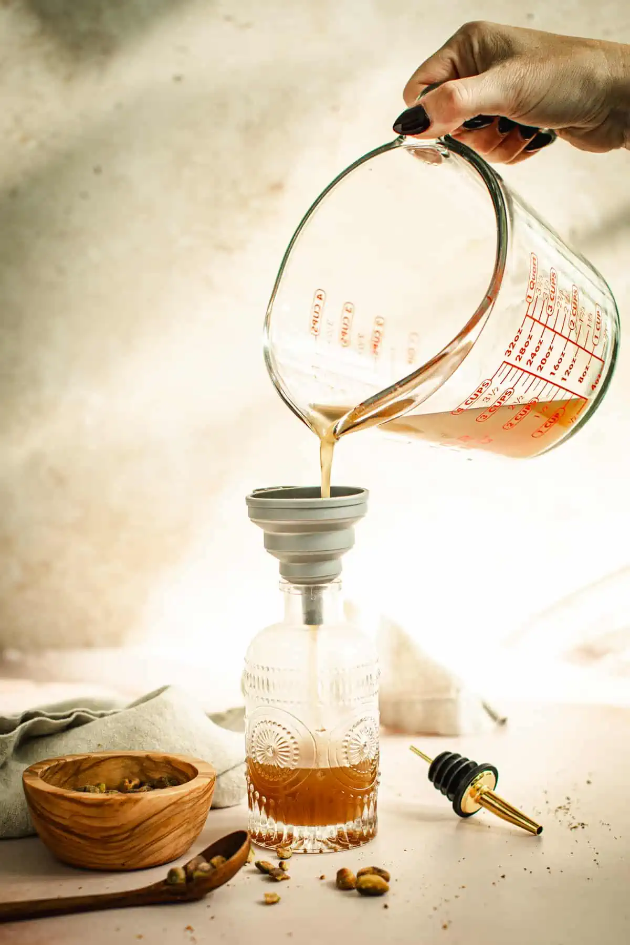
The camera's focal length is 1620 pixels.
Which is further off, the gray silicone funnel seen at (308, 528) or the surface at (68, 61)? The surface at (68, 61).
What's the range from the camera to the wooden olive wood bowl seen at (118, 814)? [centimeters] Roughly 86.0 centimeters.
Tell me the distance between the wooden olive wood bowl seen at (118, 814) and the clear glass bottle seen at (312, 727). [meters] Roughly 0.125 meters.
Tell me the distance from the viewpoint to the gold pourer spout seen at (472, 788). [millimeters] Roughly 958 millimeters.
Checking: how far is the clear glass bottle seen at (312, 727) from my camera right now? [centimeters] Roughly 92.2 centimeters.
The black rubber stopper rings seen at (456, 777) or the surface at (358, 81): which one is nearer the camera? The black rubber stopper rings seen at (456, 777).
